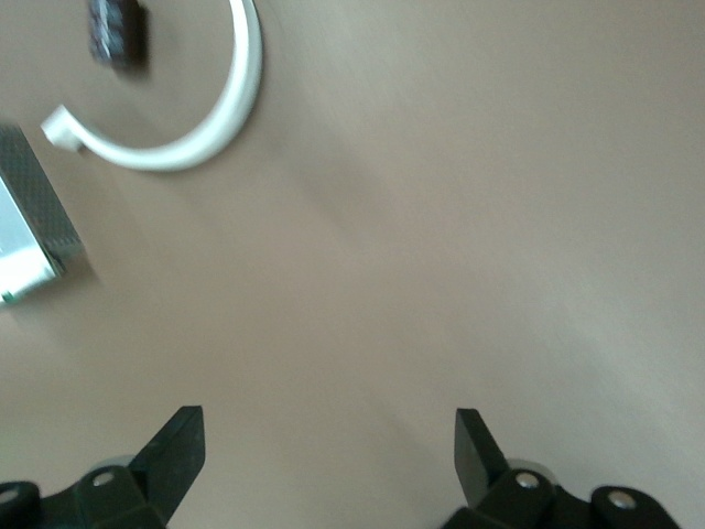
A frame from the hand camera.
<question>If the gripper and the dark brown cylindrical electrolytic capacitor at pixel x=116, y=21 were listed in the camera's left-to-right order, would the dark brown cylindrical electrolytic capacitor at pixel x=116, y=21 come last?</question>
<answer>No.</answer>
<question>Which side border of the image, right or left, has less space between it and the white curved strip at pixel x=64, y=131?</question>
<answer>Left.</answer>
